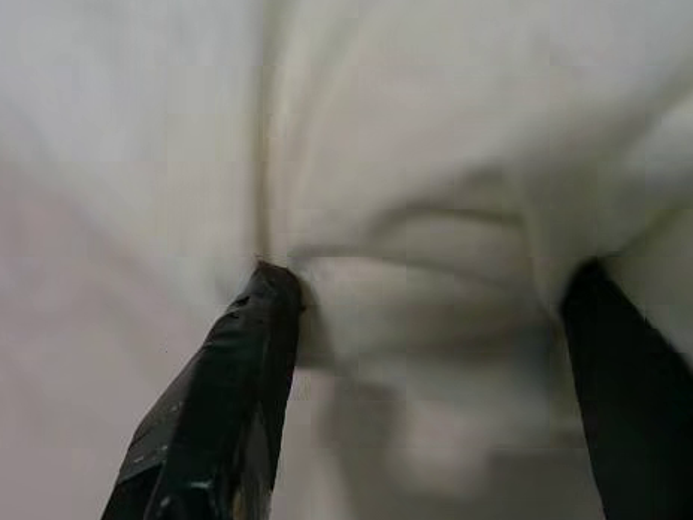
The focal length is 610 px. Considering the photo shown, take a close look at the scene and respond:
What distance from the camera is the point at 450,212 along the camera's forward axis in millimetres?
88

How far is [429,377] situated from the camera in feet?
0.36

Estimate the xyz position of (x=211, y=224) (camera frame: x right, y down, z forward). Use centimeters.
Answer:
(-2.4, -0.6, 11.0)

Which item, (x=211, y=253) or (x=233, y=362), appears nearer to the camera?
(x=233, y=362)

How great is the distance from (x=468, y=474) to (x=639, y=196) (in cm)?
6.5

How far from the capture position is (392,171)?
86 mm

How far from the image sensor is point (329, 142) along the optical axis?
9.2 centimetres

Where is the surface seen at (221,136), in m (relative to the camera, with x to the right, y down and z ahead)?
(-0.021, -0.021, 0.101)

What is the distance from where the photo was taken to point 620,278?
0.09 m

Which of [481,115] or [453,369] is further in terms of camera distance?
[453,369]

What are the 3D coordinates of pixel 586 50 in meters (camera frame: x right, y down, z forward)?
(0.030, -0.026, 0.074)

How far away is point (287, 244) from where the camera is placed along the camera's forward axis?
10.2 centimetres

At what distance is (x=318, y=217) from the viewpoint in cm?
9.7

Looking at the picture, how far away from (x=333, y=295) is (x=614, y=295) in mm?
43

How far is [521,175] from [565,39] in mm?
18

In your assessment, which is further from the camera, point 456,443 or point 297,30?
point 456,443

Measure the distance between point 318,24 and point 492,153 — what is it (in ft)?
0.11

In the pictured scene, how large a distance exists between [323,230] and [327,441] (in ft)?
0.17

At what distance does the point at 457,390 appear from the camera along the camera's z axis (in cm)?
10.9

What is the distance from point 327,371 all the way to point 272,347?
0.03 metres

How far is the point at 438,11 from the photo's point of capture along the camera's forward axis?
81mm
